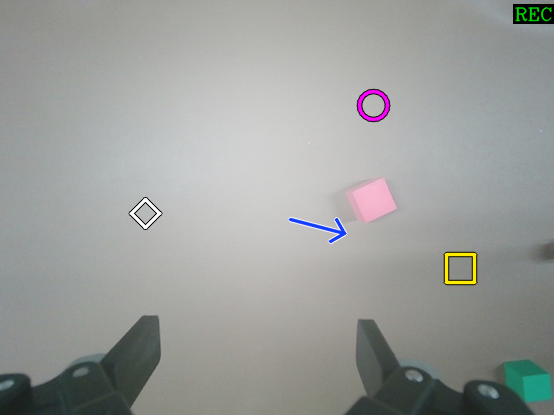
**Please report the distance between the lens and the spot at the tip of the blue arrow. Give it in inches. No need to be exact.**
~25 inches

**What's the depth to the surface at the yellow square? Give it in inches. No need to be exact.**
~25 inches

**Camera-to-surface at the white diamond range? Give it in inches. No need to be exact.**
~25 inches

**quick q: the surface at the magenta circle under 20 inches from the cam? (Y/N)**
N

